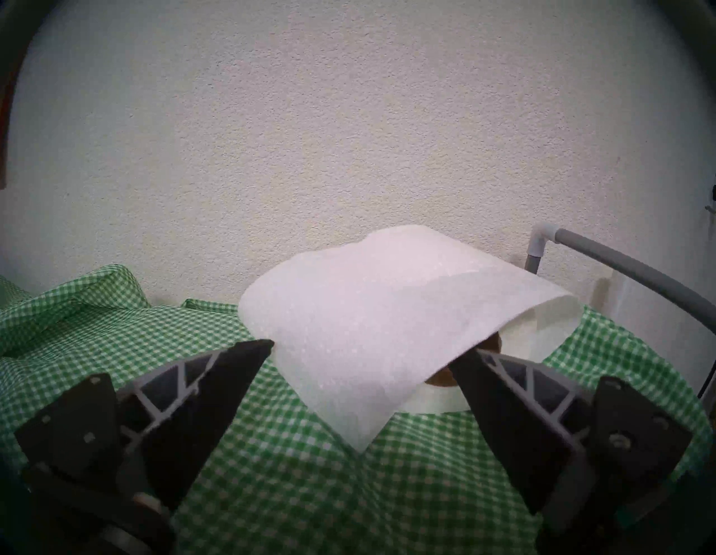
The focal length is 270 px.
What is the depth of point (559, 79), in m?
0.230
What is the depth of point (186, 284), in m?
0.292
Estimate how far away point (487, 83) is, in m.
0.234
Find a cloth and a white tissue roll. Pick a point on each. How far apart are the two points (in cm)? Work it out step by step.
Cloth: pixel (282, 486), depth ≈ 8.6 cm
White tissue roll: pixel (364, 319), depth ≈ 10.0 cm
Gap across the image ≈ 6.5 cm
Depth gap = 10.0 − 8.6 = 1.4 cm
Total distance = √(gap across the image² + depth gap²) = √(6.5² + 1.4²) = 6.6 cm
